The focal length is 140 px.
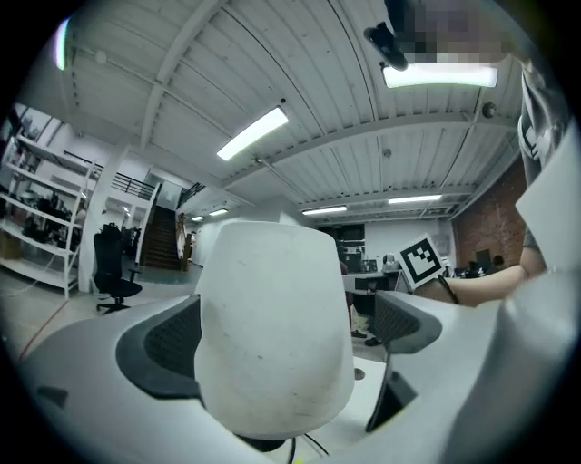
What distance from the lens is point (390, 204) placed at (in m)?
3.535

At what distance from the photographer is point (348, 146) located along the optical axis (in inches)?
75.54

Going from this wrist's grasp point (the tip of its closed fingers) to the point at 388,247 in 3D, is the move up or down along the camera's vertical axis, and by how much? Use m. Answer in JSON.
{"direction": "down", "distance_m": 0.533}

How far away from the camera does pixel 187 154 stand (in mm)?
2205

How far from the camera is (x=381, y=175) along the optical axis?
2.394 meters

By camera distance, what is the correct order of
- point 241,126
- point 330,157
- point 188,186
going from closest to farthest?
point 241,126, point 330,157, point 188,186

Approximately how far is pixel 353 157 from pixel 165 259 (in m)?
5.942

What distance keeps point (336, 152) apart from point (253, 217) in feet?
9.745

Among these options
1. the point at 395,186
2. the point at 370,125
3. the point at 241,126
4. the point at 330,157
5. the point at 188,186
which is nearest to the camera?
the point at 370,125

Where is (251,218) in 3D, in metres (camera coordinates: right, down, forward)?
(-1.269, -0.368, 4.199)

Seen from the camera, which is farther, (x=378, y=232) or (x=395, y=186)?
(x=378, y=232)

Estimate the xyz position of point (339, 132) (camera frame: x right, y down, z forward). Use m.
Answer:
(0.684, -1.382, 1.628)

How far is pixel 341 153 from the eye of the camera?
210.1cm

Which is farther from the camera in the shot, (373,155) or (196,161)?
(196,161)

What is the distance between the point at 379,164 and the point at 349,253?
327.0 centimetres

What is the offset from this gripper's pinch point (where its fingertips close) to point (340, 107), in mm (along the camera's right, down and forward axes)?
(606, -1587, 1189)

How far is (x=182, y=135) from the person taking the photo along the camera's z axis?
1724mm

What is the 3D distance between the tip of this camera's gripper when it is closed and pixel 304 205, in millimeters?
4143

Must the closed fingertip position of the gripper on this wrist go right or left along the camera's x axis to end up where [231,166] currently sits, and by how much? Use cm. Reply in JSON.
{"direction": "left", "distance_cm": 128.0}

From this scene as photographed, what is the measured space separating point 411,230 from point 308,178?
3.931m

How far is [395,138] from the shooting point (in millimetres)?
1533

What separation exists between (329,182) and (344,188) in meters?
0.431

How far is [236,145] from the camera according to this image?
156.2cm

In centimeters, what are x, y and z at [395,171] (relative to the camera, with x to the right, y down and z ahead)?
(208.2, -118.2, 223.1)

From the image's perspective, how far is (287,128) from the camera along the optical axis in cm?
171.3

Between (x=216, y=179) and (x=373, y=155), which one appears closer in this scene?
(x=373, y=155)

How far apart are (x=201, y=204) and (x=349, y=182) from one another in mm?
5038
